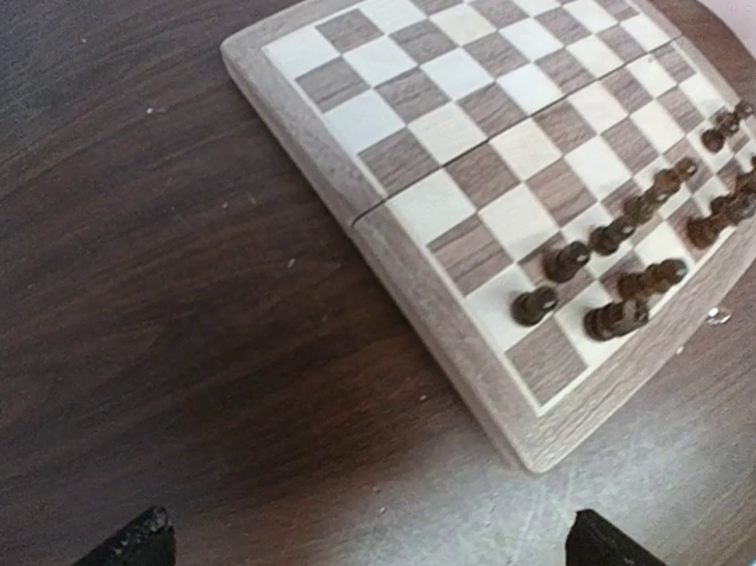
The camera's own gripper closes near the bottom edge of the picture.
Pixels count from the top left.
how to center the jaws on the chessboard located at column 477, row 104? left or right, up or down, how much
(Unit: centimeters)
Right: 5.5 centimeters, up: 8.5 centimeters.

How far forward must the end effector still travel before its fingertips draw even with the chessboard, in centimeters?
Approximately 18.9 centimeters.

